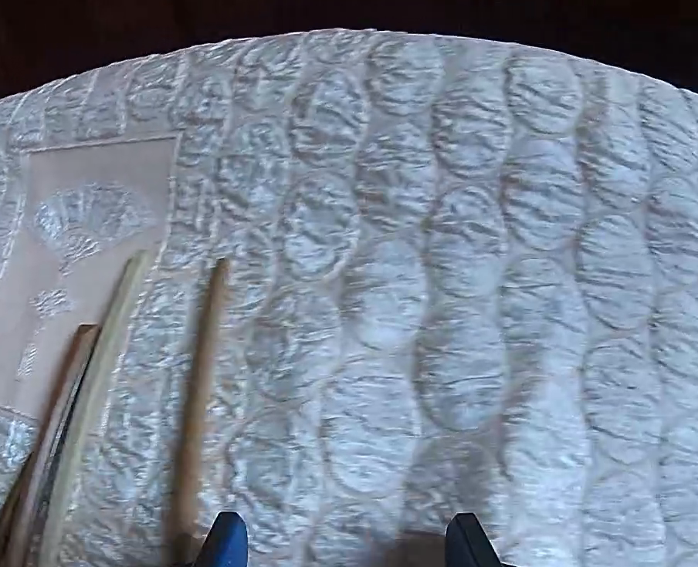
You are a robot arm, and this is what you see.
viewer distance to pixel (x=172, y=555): 11.6 centimetres
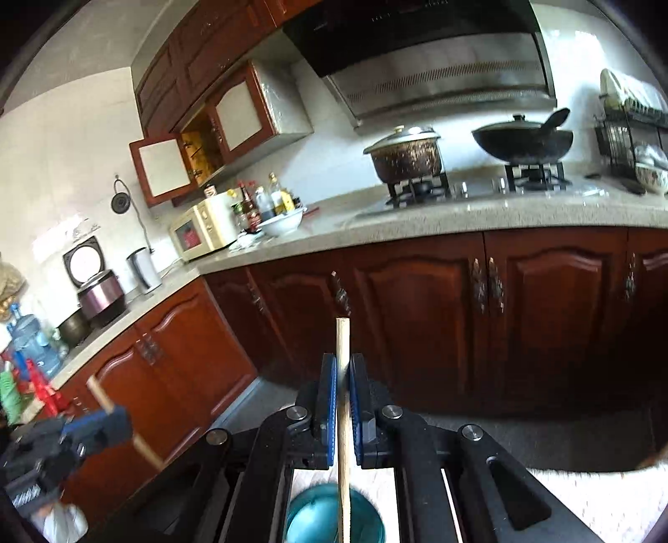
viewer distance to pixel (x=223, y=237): 123.7 centimetres
